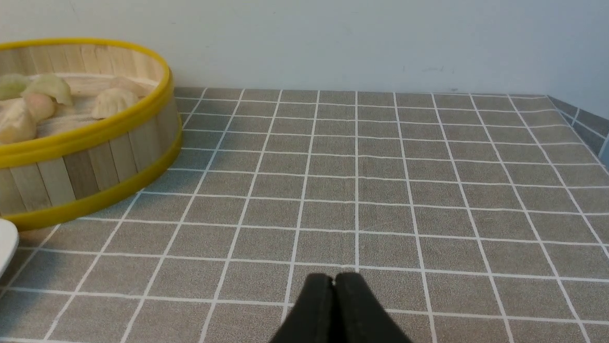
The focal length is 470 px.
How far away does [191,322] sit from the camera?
0.303 meters

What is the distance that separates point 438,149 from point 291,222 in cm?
19.1

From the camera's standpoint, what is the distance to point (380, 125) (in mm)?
532

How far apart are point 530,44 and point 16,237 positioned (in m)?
0.571

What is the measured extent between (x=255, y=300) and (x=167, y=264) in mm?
75

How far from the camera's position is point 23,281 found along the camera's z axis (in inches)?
13.16

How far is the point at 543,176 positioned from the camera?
0.445m

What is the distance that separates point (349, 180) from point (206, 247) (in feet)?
0.487

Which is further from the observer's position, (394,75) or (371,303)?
(394,75)

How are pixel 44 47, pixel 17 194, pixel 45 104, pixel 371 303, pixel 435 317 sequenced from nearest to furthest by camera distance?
pixel 371 303 < pixel 435 317 < pixel 17 194 < pixel 45 104 < pixel 44 47

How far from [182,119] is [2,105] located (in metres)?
0.178

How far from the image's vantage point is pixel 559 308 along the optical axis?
0.311m

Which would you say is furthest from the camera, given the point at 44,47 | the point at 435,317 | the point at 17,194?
the point at 44,47

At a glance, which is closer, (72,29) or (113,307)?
(113,307)

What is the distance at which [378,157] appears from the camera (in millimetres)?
474

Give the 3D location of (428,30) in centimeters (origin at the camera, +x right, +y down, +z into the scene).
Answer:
(15.0, -17.0, 57.3)

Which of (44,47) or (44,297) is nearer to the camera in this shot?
(44,297)

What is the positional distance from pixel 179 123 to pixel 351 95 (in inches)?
8.68

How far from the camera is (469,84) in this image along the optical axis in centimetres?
60.9

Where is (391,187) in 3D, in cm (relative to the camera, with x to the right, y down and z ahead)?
(8.0, 1.5, 42.9)

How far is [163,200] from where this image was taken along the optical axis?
414 millimetres

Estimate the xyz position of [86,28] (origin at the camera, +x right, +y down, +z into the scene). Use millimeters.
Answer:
(-265, -174, 590)

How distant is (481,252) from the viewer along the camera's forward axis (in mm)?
356
